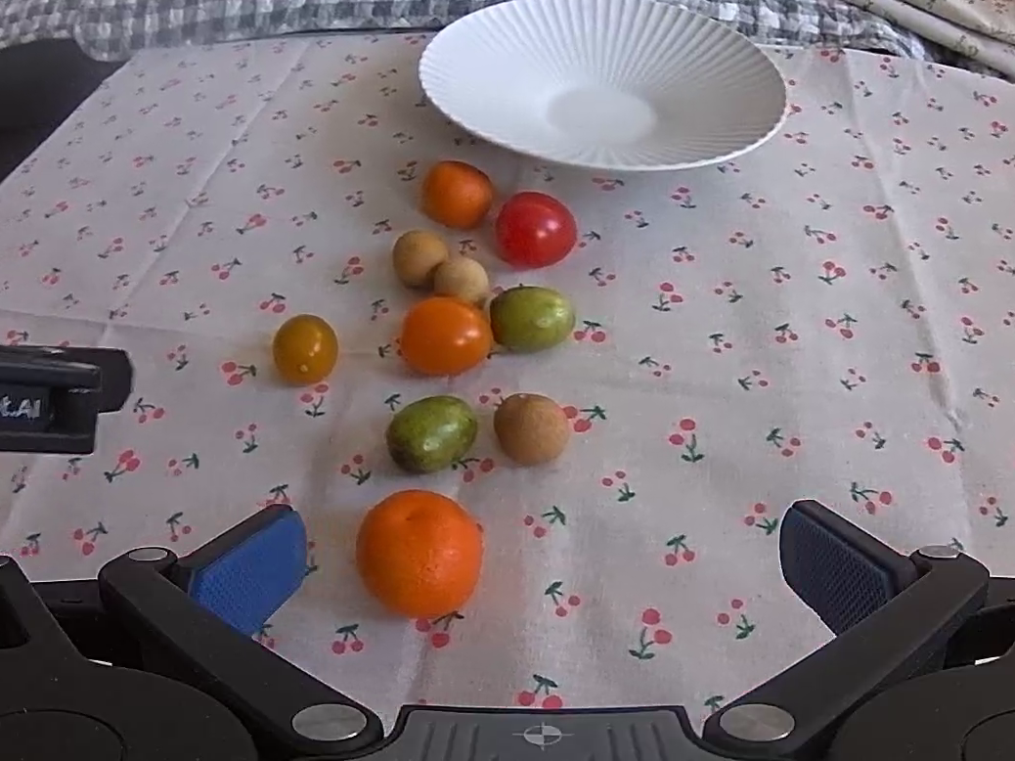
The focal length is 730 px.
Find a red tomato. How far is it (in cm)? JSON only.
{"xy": [535, 229], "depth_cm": 33.7}
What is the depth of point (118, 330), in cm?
32.6
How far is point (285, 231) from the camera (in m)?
0.378
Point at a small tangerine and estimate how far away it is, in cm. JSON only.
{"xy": [457, 195], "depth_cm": 35.3}
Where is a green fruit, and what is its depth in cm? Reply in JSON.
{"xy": [432, 433], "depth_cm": 26.5}
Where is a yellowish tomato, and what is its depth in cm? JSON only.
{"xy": [305, 348], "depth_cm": 29.5}
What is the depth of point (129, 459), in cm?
27.9
